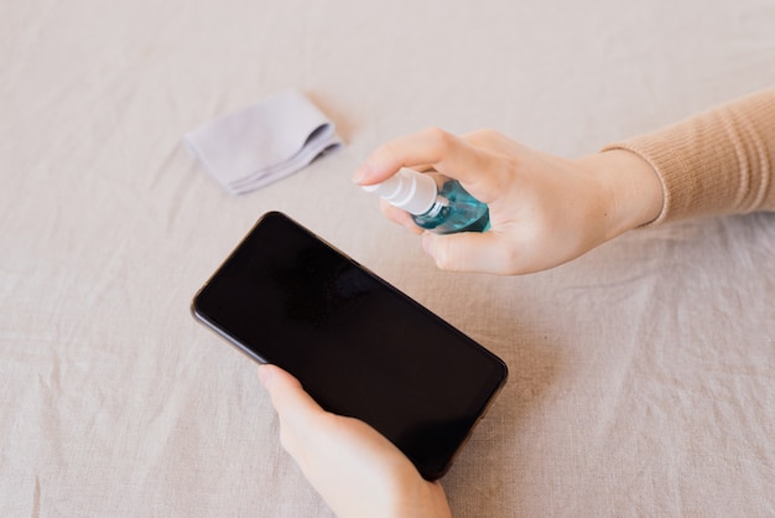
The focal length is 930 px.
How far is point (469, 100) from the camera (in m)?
0.62
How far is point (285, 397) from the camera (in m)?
0.47
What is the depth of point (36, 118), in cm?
61.6
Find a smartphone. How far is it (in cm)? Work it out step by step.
Location: (350, 341)
Edges: (227, 259), (477, 420)
Size in pixels = √((477 - 227)² + (420 - 259)²) = 297 px
Real size ≈ 15.7 cm
Distance from the camera = focal length · real size / size in pixels = 930 · 15.7 / 297 = 49.2 cm
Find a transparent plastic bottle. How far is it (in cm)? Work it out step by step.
Location: (433, 202)
Edges: (365, 186), (489, 222)
Size in pixels = √((489 - 365)² + (222 - 186)²) = 129 px
Real size ≈ 6.6 cm
Distance from the camera = focal length · real size / size in pixels = 930 · 6.6 / 129 = 47.6 cm
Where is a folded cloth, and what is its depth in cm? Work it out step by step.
Location: (264, 141)
Edges: (197, 158), (332, 123)
Size in pixels = √((332 - 197)² + (158 - 123)²) = 139 px
Real size ≈ 9.0 cm
Distance from the camera = focal length · real size / size in pixels = 930 · 9.0 / 139 = 60.2 cm
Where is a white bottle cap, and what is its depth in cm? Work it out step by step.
Location: (407, 191)
Edges: (364, 186), (436, 195)
Size in pixels = √((436 - 364)² + (195 - 186)²) = 73 px
Real size ≈ 3.5 cm
Distance from the camera = focal length · real size / size in pixels = 930 · 3.5 / 73 = 44.6 cm
